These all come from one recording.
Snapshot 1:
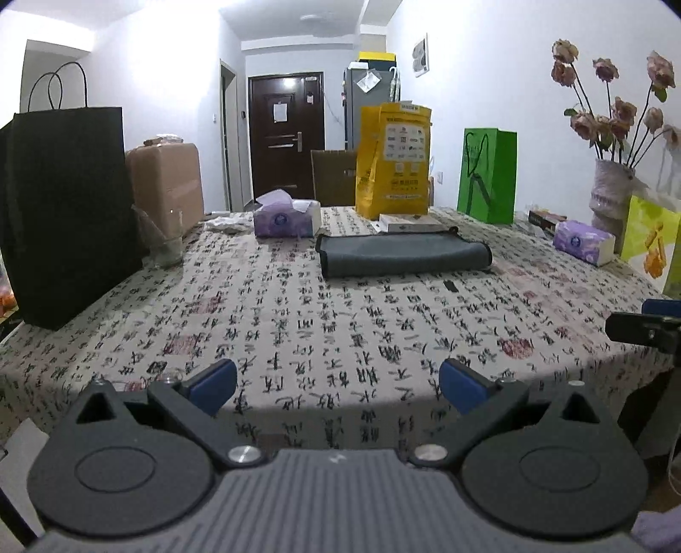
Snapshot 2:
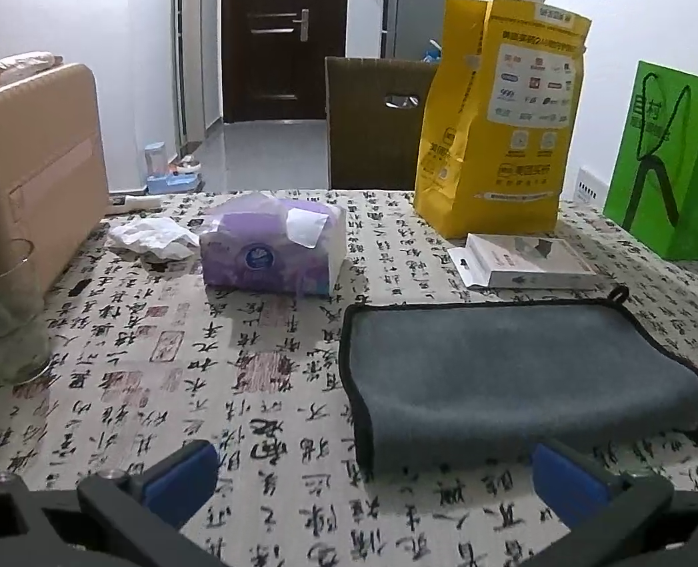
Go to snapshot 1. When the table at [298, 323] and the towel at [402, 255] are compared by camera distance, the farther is the towel.
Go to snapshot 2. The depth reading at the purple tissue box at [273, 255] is 47.0 cm.
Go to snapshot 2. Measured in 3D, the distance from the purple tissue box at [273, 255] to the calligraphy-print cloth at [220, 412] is 17.1 cm.
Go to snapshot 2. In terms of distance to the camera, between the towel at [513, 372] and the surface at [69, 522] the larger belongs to the towel at [513, 372].
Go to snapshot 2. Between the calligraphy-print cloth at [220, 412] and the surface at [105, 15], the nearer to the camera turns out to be the calligraphy-print cloth at [220, 412].
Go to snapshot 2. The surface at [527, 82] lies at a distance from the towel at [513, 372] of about 33.1 cm.
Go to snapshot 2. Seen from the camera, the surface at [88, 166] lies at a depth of 57.4 cm.
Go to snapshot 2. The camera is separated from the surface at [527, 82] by 50.0 cm.
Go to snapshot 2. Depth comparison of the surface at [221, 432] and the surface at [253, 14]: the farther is the surface at [253, 14].
